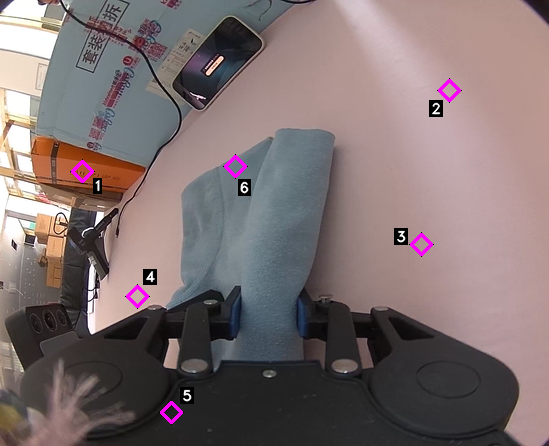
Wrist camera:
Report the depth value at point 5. 4.1 cm
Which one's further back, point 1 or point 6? point 1
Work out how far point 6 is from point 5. 18.5 cm
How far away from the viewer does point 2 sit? 11.4 cm
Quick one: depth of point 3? 11.8 cm
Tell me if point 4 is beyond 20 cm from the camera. yep
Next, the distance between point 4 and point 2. 51.9 cm
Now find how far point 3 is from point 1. 65.1 cm
